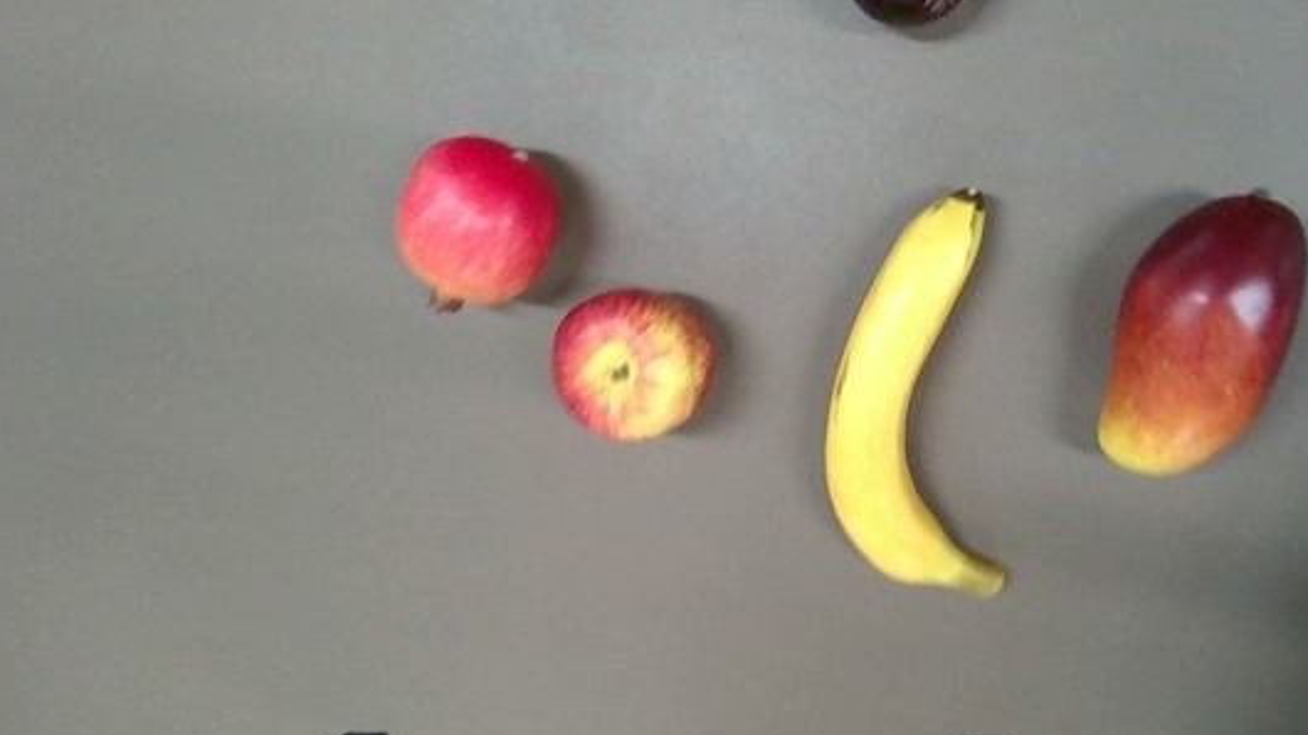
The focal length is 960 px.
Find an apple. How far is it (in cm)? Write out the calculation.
Position in the image: (635, 351)
Opposite edges: (554, 365), (714, 365)
Span in pixels = 714 - 554 = 160 px
Real span ~ 7.5 cm
Depth = focal length * real span / span in pixels = 960 * 7.5 / 160 = 45.0 cm
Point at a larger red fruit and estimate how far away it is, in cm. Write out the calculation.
Position in the image: (1210, 304)
Opposite edges: (1177, 472), (1232, 199)
Span in pixels = sqrt((1232 - 1177)**2 + (472 - 199)**2) = 278 px
Real span ~ 11.4 cm
Depth = focal length * real span / span in pixels = 960 * 11.4 / 278 = 39.4 cm
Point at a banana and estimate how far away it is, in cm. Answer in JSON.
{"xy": [882, 511], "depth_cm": 45.2}
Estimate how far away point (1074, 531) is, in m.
0.464
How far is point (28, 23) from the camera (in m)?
0.558
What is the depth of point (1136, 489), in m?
0.452
